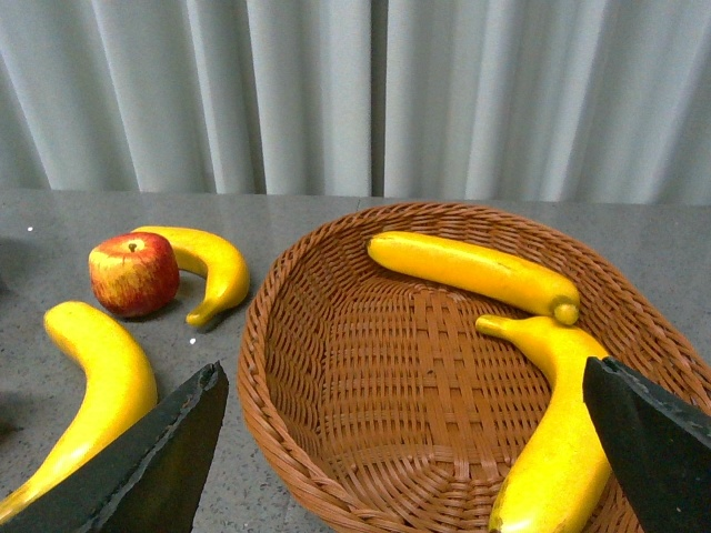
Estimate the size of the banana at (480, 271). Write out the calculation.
Real span ≈ 17.9 cm
Edges: (371, 237), (579, 302)
Span in the image = √((579 − 371)² + (302 − 237)²) = 218 px
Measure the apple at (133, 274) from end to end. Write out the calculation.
Real span ≈ 7.1 cm
Edges: (124, 235), (144, 315)
Span in the image = √((144 − 124)² + (315 − 235)²) = 82 px
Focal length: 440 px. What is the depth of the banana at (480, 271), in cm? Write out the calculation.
Distance from the camera = focal length × real span / span in the image = 440 × 17.9 / 218 = 36.1 cm
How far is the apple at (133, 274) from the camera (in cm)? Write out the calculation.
Distance from the camera = focal length × real span / span in the image = 440 × 7.1 / 82 = 38.1 cm
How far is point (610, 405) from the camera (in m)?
0.090
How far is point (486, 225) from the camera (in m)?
0.415
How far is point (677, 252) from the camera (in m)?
0.494
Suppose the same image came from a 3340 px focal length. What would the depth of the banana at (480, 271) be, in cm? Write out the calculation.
Distance from the camera = focal length × real span / span in the image = 3340 × 17.9 / 218 = 274.2 cm
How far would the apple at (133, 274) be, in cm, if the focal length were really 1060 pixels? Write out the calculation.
Distance from the camera = focal length × real span / span in the image = 1060 × 7.1 / 82 = 91.8 cm
